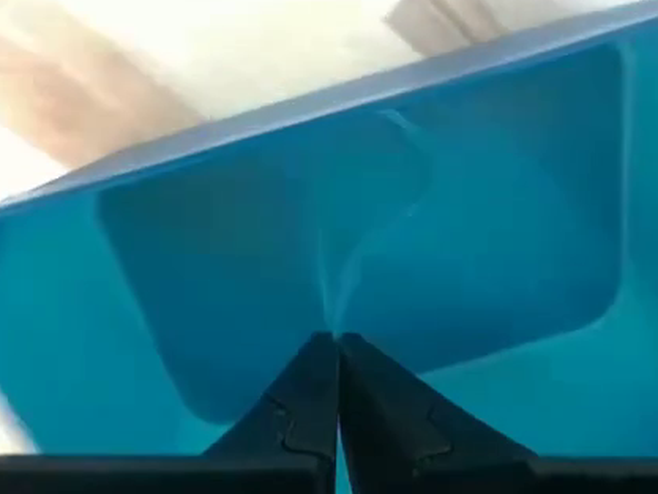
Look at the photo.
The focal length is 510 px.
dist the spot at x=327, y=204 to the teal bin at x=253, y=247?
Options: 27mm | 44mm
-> 27mm
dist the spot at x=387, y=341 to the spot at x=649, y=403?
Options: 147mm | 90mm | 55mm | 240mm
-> 90mm
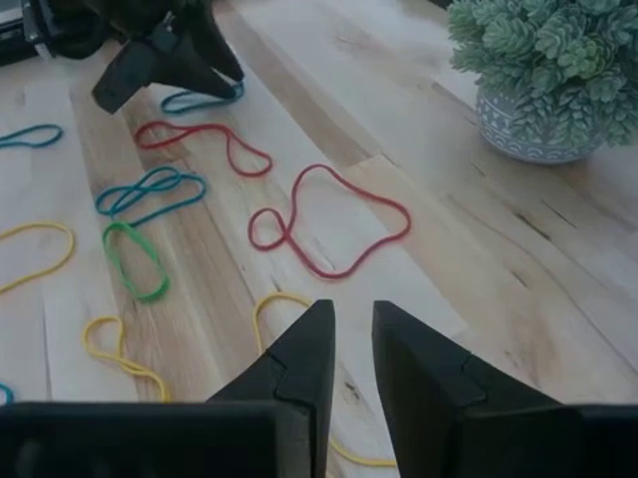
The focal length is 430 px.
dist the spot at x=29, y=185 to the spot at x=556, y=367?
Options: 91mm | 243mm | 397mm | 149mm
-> 397mm
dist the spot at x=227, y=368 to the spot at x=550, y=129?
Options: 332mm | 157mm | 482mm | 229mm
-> 229mm
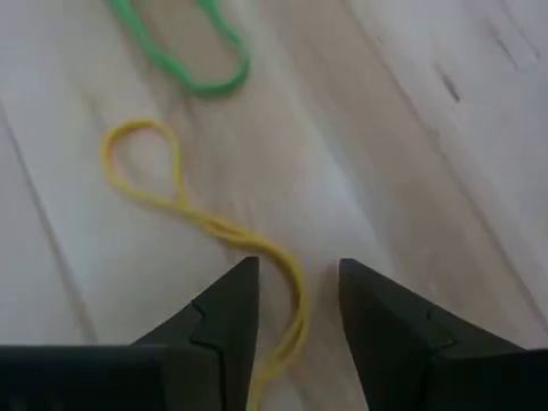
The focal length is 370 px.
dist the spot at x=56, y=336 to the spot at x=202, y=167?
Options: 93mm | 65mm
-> 65mm
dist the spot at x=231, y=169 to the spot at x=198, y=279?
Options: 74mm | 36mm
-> 36mm
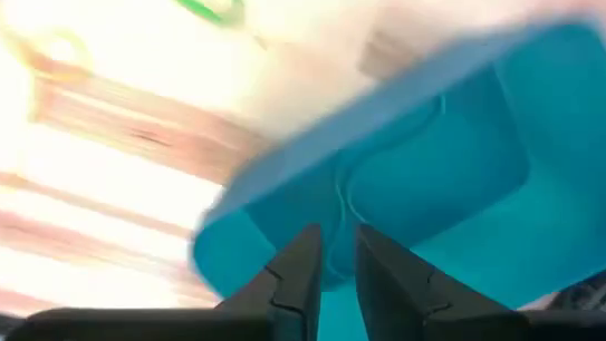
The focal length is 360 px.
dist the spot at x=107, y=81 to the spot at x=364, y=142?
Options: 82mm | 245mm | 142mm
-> 142mm
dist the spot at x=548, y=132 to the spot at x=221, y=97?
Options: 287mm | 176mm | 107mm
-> 176mm
